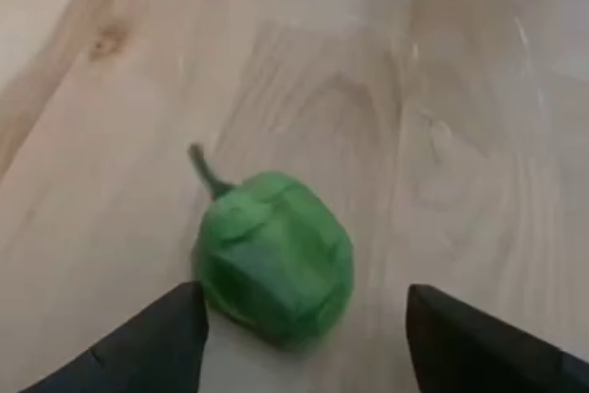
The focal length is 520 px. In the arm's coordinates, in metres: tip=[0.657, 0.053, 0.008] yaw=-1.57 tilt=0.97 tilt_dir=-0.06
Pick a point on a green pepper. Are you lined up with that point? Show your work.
Green pepper: at (275, 255)
Spot straight below the gripper: (308, 309)
Offset right in the picture ≈ -0.008 m
Offset up in the picture ≈ 0.008 m
Picture right, in the arm's axes = (cos(yaw), sin(yaw)) = (cos(-1.57), sin(-1.57)) = (0.001, -1.000)
Picture up, in the arm's axes = (-sin(yaw), cos(yaw)) = (1.000, 0.001)
Move = offset right * picture right + offset up * picture up = -0.008 * (0.001, -1.000) + 0.008 * (1.000, 0.001) = (0.008, 0.008) m
Goal = tip + move = (0.657, 0.053) + (0.008, 0.008) = (0.665, 0.061) m
Length of the move = sqrt(0.008^2 + 0.008^2) = 0.011 m
Lined up (within 0.02 m)? 0.011 < 0.02, so yes
